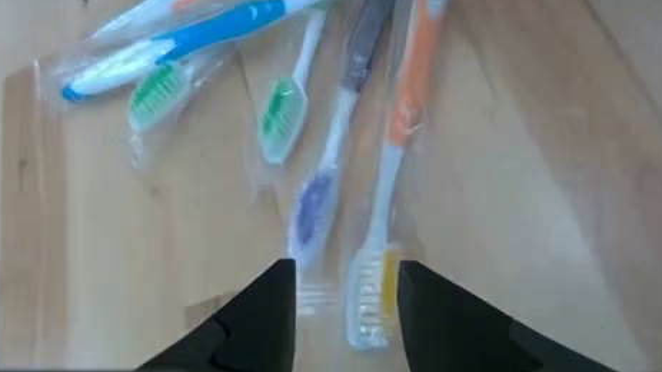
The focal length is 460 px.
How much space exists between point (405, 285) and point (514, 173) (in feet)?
0.235

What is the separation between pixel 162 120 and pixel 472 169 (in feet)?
0.410

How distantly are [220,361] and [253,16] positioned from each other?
0.530 feet

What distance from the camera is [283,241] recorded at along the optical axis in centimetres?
16.3

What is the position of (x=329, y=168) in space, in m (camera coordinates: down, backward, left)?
(-0.006, -0.151, 0.001)

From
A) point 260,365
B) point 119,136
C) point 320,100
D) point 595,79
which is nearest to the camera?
point 260,365

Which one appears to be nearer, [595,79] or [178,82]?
[595,79]

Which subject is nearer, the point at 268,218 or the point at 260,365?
the point at 260,365

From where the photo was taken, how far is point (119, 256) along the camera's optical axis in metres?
0.179

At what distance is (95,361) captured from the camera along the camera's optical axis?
166mm

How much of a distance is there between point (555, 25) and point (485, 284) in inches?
3.60

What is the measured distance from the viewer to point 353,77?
17.3cm

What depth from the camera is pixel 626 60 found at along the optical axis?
15.2cm

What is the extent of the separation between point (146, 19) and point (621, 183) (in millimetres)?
205

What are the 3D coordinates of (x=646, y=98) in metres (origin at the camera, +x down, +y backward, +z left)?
(-0.026, -0.146, -0.095)

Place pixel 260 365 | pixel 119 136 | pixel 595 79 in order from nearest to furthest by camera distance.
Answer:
1. pixel 260 365
2. pixel 595 79
3. pixel 119 136

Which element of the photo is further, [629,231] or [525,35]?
[525,35]

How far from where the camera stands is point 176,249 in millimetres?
173

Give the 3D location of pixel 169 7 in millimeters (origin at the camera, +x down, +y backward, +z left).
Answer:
(-84, -218, 77)

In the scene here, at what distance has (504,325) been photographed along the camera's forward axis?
0.238 feet

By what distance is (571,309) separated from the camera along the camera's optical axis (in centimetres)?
13.2

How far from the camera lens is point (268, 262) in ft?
0.531

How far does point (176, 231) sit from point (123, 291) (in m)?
0.031
